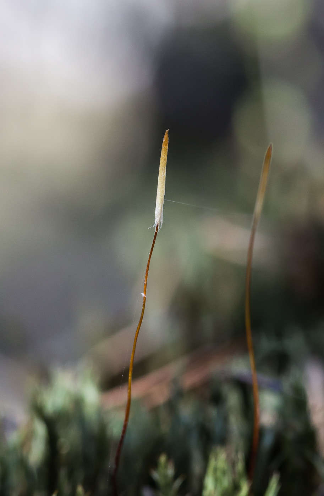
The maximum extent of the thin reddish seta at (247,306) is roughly 36 millimeters.
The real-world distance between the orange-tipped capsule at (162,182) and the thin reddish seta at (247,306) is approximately 17 millimeters.
